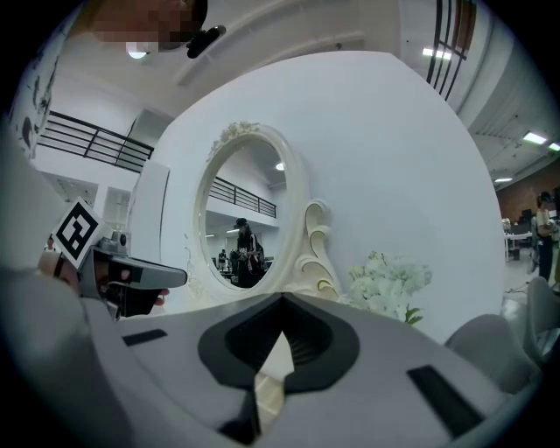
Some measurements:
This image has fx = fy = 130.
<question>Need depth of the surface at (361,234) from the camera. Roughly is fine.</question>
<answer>27 centimeters</answer>
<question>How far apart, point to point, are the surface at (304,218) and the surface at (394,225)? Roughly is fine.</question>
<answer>21 centimeters</answer>
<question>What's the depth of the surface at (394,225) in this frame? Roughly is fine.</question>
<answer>25 centimeters</answer>
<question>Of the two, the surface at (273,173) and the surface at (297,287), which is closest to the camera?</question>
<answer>The surface at (297,287)</answer>
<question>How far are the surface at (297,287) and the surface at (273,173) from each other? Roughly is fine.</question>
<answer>33 centimeters</answer>
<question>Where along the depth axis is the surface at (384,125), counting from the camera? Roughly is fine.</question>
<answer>27 centimeters</answer>
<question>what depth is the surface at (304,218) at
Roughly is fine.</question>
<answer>30 centimeters</answer>
